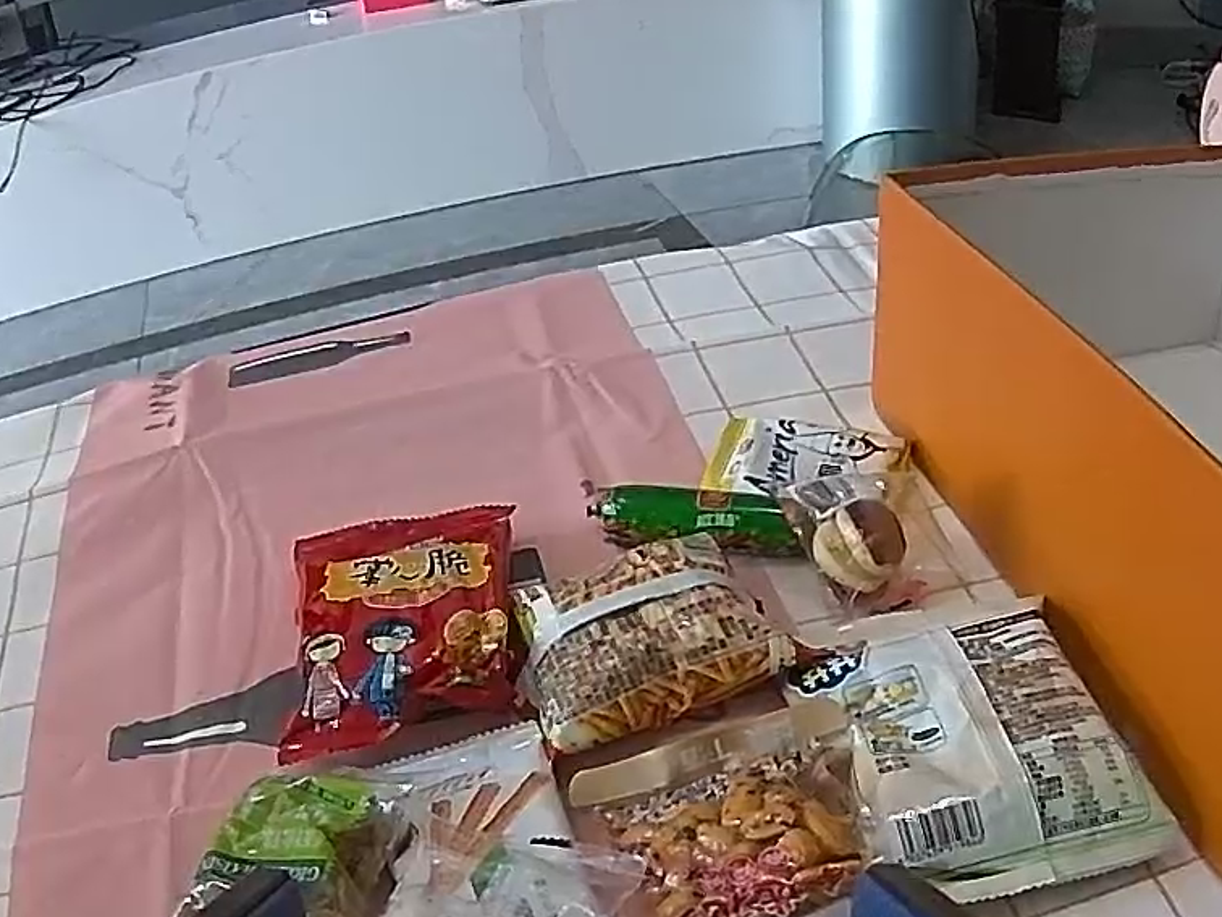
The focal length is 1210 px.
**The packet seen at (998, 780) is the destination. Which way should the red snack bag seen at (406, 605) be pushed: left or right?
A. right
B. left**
A.

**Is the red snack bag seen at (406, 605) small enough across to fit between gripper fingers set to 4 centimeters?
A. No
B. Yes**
A.

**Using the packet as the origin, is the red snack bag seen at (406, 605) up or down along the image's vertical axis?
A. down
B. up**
B.

